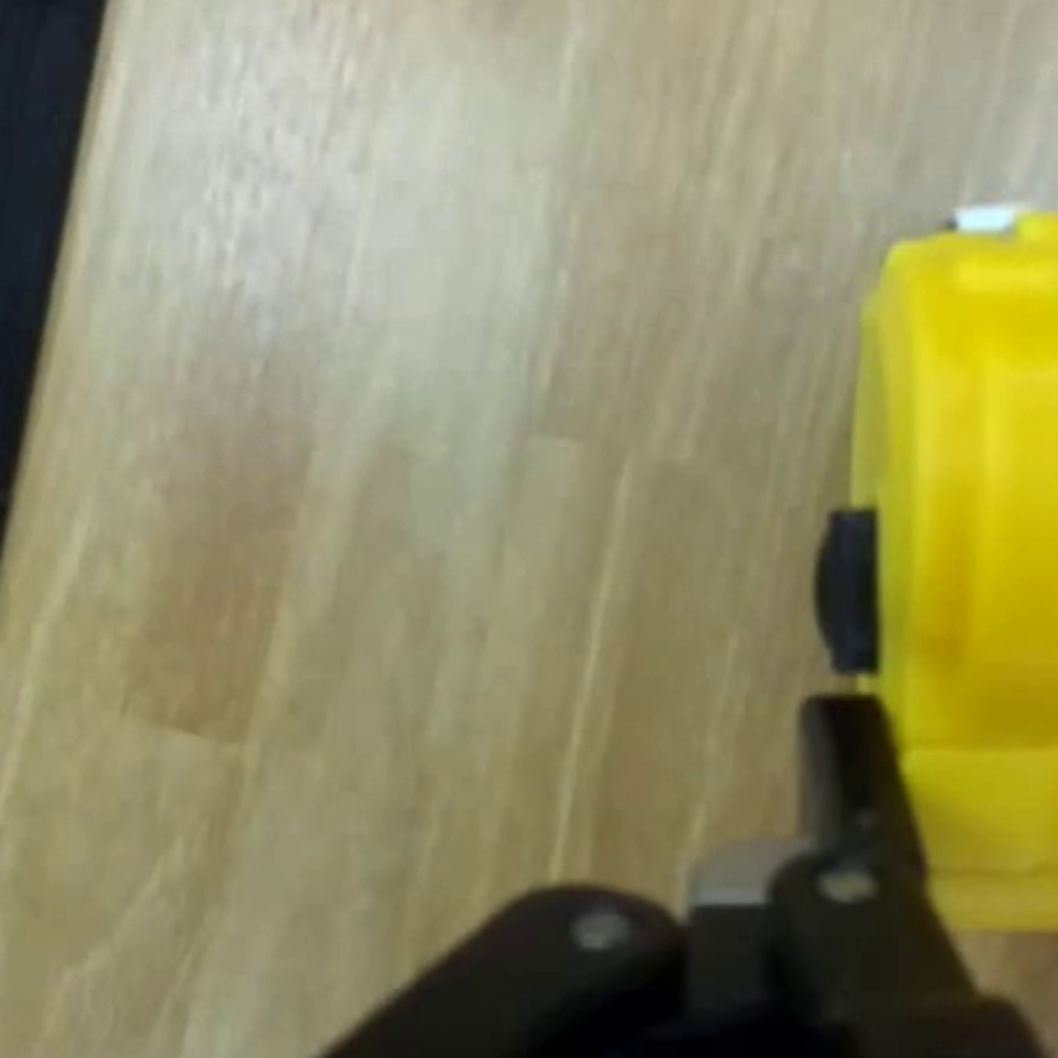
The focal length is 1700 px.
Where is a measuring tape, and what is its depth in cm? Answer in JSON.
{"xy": [1045, 487], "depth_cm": 14.4}
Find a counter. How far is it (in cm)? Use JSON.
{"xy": [343, 232], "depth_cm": 20.4}
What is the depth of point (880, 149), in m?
0.190
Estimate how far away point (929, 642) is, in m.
0.149
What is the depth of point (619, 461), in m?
0.199
